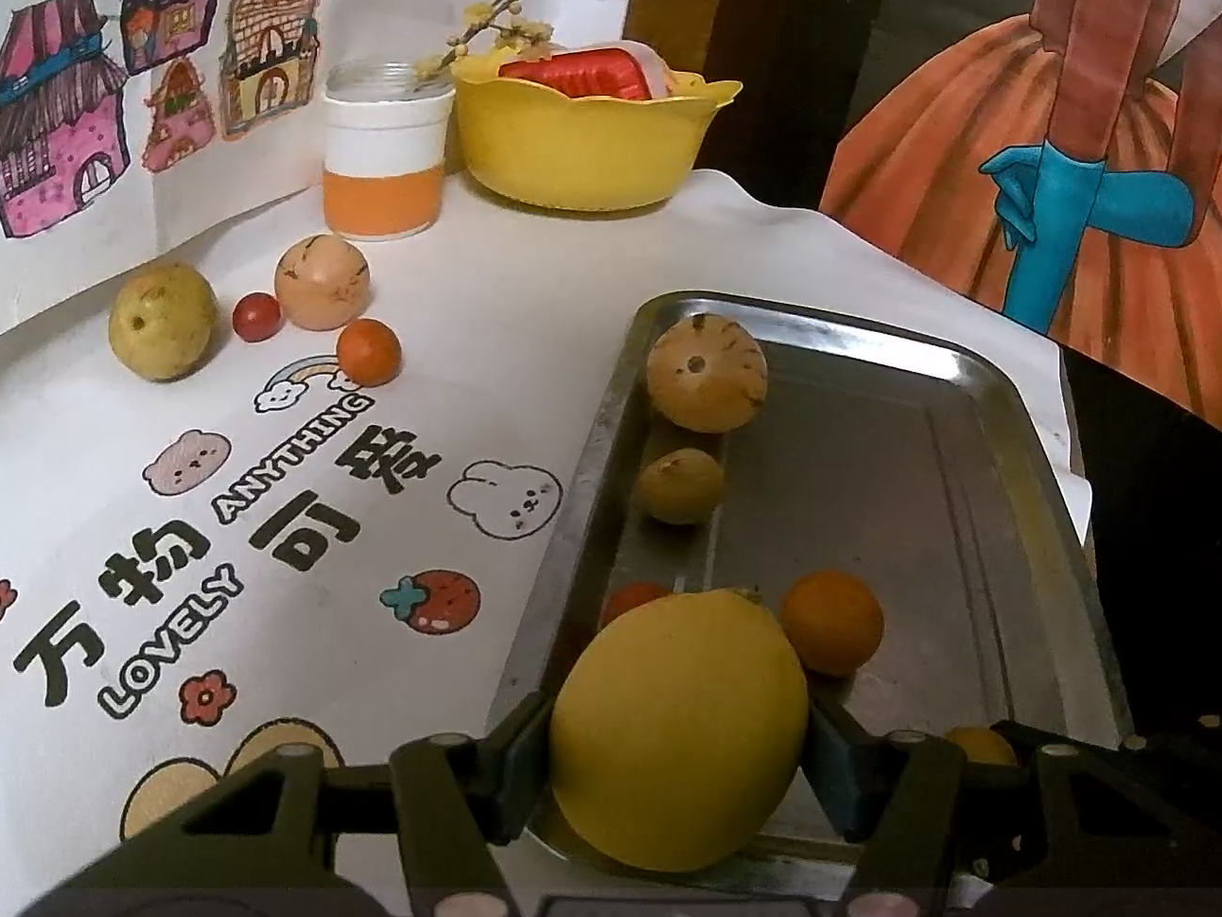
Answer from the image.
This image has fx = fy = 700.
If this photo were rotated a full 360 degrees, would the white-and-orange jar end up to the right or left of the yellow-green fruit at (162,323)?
right
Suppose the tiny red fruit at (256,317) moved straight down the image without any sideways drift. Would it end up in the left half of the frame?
yes
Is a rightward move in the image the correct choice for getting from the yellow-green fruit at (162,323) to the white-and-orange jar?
yes
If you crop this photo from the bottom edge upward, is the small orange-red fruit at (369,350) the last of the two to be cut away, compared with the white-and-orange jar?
no
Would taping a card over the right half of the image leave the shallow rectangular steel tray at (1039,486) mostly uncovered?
no
